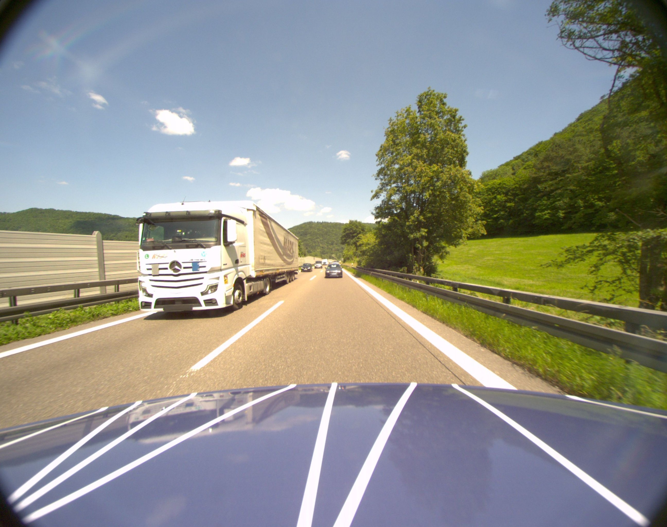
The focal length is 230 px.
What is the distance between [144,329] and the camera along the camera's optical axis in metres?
6.31

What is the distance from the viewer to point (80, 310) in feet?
22.7

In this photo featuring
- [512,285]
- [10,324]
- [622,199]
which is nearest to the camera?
[10,324]

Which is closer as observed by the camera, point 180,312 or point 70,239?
point 180,312

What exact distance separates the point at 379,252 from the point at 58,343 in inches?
900

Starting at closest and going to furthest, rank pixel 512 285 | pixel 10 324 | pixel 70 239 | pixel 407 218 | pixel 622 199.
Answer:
1. pixel 10 324
2. pixel 622 199
3. pixel 70 239
4. pixel 407 218
5. pixel 512 285

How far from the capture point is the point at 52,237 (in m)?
8.96

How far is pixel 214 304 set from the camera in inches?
260

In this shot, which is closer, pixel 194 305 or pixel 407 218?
pixel 194 305

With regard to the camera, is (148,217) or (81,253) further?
(81,253)

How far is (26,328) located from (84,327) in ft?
3.52

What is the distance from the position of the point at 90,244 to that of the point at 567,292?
113ft

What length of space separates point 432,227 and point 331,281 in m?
9.50

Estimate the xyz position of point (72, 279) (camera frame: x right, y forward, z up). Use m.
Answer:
(-10.66, 9.50, -0.55)

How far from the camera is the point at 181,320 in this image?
7300mm

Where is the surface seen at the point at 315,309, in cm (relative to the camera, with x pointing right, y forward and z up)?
(-70, 830, -155)

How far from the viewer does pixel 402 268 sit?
2057cm

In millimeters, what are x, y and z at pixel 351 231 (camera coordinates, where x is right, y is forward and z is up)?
(5610, 79765, 11627)

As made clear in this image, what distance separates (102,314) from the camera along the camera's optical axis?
7.31 m

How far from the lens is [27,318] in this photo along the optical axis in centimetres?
572

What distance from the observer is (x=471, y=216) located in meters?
17.5

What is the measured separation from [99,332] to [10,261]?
18.1 feet

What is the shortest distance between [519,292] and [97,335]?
29496 millimetres
